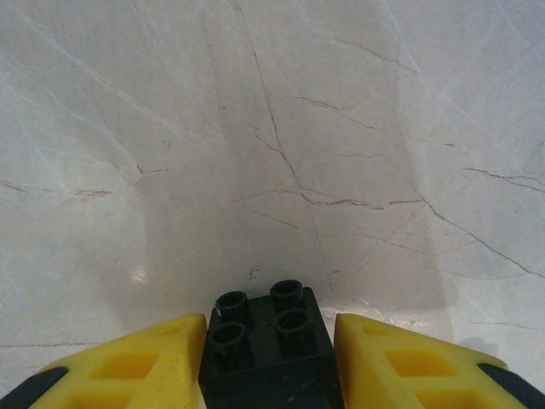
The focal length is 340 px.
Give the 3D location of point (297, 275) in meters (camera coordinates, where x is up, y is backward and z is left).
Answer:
(-0.021, -0.103, -0.009)

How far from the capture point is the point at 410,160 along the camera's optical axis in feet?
0.315

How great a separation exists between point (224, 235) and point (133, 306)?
3.7 cm

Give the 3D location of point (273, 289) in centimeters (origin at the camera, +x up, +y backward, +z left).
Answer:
(-2.4, -9.5, -0.2)

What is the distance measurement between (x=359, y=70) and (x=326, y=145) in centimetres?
2.2

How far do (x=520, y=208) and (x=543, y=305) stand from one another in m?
0.036

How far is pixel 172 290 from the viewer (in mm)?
102

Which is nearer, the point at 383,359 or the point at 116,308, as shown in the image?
the point at 383,359

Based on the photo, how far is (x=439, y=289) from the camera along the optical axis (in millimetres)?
106

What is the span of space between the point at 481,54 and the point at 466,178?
3.4 centimetres

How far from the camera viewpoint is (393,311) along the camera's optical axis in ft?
0.353

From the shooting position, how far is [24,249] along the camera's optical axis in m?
0.097

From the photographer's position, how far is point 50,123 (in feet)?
0.292

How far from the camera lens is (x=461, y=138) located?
0.313 feet

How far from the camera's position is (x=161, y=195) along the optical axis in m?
0.095

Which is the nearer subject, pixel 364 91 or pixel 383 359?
pixel 383 359
